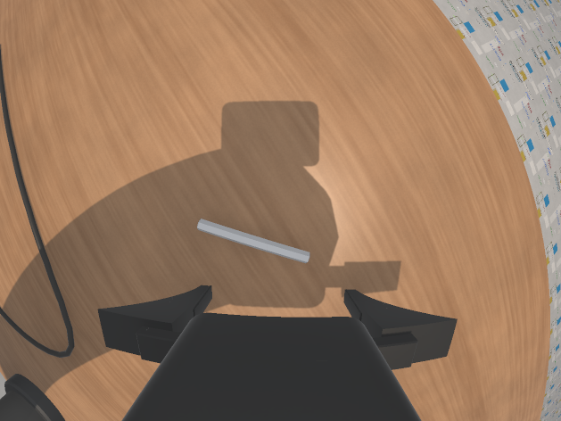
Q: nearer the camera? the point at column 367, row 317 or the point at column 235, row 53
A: point at column 367, row 317
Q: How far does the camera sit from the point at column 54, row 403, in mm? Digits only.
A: 151
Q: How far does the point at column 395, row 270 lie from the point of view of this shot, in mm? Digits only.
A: 134
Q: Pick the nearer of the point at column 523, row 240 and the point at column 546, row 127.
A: point at column 523, row 240
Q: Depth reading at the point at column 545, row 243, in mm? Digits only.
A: 883
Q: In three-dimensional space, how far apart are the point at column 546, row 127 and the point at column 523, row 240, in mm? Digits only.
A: 1433
